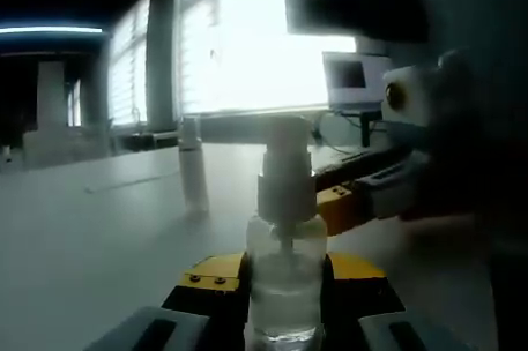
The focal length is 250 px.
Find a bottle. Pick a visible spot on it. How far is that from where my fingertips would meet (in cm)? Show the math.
Where the fingertips would meet: pixel (270, 249), depth: about 12.4 cm
Bottle: pixel (287, 233), depth: about 9.0 cm
Ahead = object depth - fingertip depth = 9.0 - 12.4 = -3.4 cm
Right of the fingertips: about 0.7 cm
Down from the fingertips: about -2.0 cm
Straight-line distance = sqrt(ahead^2 + right^2 + down^2) = sqrt((-3.4)^2 + 0.7^2 + (-2.0)^2) = 4.0 cm
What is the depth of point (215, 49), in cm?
178.8
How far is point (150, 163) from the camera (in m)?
0.714
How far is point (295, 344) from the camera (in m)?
0.095
